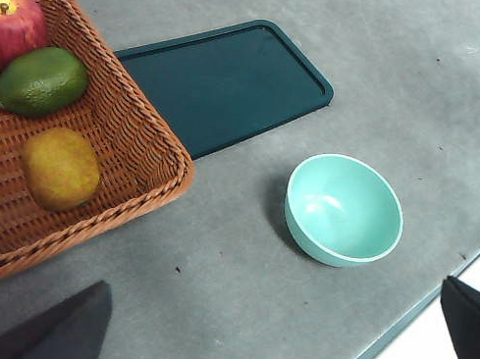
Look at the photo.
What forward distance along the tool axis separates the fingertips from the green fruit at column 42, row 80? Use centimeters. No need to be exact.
30 cm or so.

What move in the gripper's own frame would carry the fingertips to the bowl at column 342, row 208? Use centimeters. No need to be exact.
It's 7 cm right, 12 cm down and 34 cm forward in the gripper's frame.

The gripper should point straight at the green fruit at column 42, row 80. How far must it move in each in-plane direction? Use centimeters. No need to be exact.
Correction is 21 cm left and 2 cm up.

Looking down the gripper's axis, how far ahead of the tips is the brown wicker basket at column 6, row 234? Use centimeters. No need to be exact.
Close to 22 cm.

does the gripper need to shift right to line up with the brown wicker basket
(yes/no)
No

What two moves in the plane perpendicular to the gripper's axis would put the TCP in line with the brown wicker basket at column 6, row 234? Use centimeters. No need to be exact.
You'd move 22 cm left and 9 cm down.

